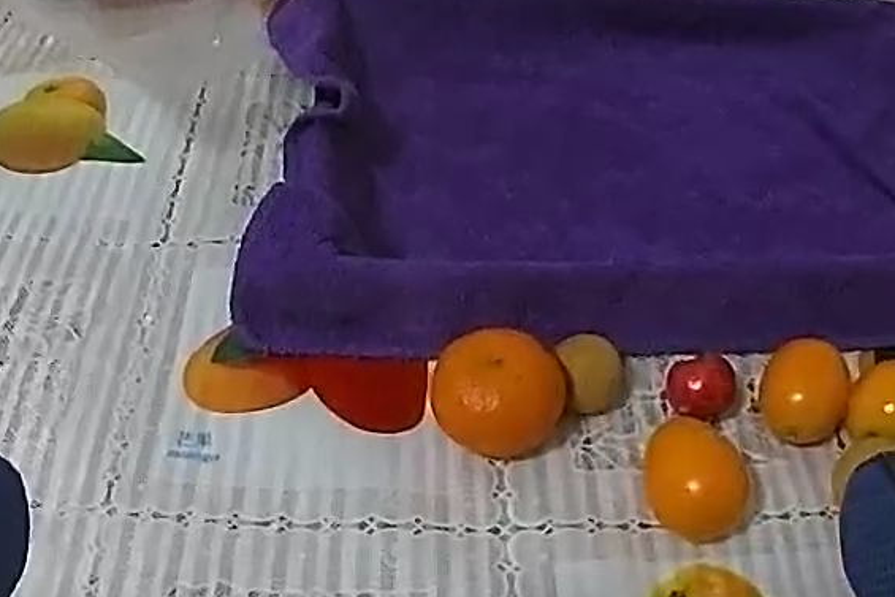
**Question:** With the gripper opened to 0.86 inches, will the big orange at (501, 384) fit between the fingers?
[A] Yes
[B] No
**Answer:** [B]

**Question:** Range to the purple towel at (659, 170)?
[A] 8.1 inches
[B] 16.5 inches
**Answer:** [B]

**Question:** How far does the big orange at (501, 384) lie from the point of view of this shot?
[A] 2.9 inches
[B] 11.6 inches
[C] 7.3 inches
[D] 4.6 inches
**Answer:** [B]

